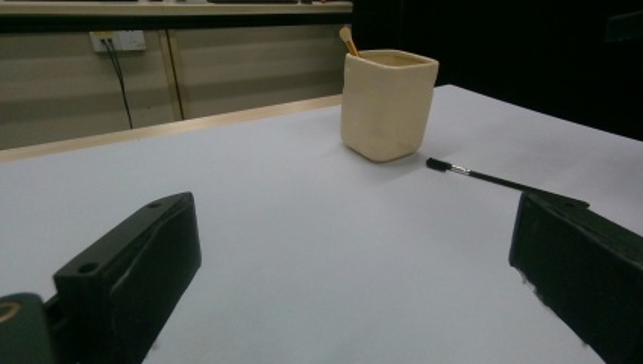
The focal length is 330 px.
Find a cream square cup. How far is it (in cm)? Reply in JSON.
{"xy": [387, 105], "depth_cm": 33.9}
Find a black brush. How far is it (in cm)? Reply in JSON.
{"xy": [486, 178], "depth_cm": 35.9}
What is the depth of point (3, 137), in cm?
112.9
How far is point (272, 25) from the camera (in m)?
1.13
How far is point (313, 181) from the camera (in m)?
0.34
